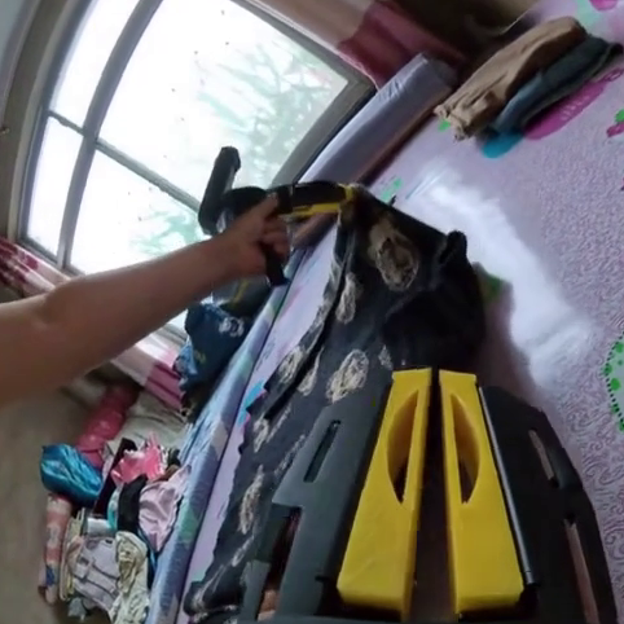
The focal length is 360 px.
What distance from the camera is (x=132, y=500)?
121.7 cm

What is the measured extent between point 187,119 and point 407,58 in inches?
53.83

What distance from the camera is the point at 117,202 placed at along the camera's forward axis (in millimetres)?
2575

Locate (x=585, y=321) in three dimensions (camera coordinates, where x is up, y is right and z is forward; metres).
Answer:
(-0.001, 0.205, 0.226)

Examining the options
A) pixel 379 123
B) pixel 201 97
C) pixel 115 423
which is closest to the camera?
pixel 379 123

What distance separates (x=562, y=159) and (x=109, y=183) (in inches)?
113.28

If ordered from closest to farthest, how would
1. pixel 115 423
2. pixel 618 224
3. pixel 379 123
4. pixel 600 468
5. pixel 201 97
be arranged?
pixel 600 468, pixel 618 224, pixel 379 123, pixel 201 97, pixel 115 423

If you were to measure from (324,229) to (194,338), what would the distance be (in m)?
0.788

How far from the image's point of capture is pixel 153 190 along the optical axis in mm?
2478

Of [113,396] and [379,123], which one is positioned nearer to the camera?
[379,123]

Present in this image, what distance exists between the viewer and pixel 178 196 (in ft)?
8.044

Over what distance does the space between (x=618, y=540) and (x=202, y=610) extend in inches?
24.63

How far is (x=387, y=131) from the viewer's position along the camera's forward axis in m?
1.452

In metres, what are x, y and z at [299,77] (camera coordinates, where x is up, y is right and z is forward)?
(1.307, -0.140, 1.880)

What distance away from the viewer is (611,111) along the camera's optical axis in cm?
33.3

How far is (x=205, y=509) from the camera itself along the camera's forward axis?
0.980m

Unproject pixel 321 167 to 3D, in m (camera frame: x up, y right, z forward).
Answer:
(0.655, 0.020, 1.639)

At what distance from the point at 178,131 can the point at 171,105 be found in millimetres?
173

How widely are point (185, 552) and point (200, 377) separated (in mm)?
964

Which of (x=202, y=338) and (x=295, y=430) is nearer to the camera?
(x=295, y=430)

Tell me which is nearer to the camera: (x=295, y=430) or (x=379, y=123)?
(x=295, y=430)

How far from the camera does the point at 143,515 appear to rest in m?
1.161

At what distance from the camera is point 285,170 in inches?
86.69
